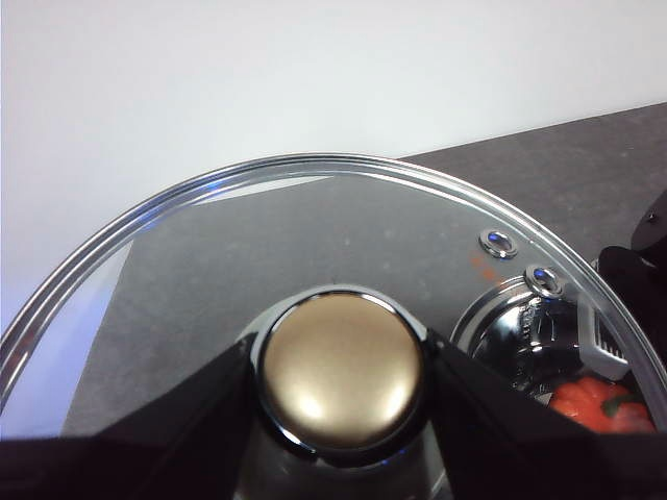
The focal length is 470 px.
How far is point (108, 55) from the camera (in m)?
0.69
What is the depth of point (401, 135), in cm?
86.7
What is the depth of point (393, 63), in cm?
77.6
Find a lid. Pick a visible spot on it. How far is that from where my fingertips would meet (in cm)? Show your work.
Where the fingertips would meet: pixel (345, 364), depth ≈ 12.3 cm
Lid: pixel (165, 286), depth ≈ 70.6 cm
Forward = object depth - fingertip depth = 70.6 - 12.3 = 58.3 cm
Right of the fingertips ≈ -26.3 cm
Down from the fingertips ≈ 2.5 cm
Total distance = √(forward² + right² + down²) = √(58.3² + (-26.3)² + 2.5²) = 64.0 cm
